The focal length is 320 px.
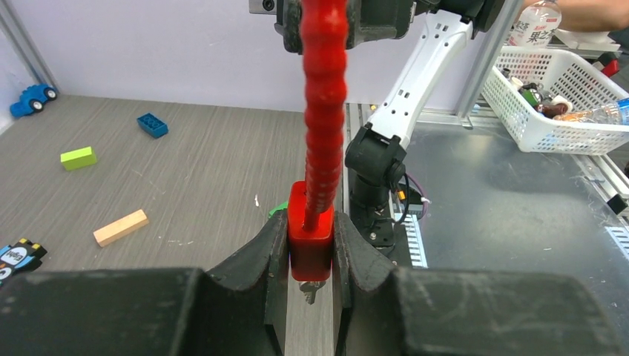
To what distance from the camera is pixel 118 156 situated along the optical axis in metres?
0.63

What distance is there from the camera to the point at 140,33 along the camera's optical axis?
2.244 ft

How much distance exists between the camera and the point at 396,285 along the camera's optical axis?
39mm

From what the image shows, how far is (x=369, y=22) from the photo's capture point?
0.444 feet

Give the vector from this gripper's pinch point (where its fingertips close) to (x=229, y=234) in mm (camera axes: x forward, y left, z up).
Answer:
(366, 133, -71)

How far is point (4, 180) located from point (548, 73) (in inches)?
49.68

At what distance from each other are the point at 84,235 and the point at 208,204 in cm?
19.2

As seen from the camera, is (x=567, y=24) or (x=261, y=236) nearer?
(x=261, y=236)

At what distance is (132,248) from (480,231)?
22.25 inches

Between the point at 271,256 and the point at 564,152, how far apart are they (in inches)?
32.48

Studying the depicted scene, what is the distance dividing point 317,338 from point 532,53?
89.5 cm

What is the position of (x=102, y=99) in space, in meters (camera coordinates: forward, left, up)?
(0.759, 0.506, 0.189)

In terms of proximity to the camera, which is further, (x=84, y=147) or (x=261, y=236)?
(x=84, y=147)

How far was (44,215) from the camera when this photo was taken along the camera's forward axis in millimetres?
521

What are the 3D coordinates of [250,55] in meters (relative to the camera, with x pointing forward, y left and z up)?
(0.707, 0.142, 0.272)

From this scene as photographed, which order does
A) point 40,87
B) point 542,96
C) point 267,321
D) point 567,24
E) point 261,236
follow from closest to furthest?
point 267,321
point 261,236
point 40,87
point 542,96
point 567,24

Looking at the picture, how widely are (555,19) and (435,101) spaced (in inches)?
15.24

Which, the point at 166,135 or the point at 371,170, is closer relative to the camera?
the point at 371,170

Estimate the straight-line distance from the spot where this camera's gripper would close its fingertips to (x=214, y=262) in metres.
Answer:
0.38

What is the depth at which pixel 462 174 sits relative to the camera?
639 millimetres

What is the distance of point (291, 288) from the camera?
1.501 feet

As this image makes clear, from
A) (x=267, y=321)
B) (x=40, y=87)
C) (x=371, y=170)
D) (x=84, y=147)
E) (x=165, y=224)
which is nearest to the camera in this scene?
(x=267, y=321)

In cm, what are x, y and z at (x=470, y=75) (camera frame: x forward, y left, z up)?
(71.9, -35.3, 23.4)

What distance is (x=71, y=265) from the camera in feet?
1.52

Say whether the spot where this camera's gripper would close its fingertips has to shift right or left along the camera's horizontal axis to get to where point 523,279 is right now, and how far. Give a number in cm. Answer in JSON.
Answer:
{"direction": "right", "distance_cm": 2.6}

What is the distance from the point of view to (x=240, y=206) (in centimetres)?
55.6

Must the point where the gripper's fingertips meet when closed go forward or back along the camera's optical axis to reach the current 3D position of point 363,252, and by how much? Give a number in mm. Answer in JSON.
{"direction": "back", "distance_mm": 55}
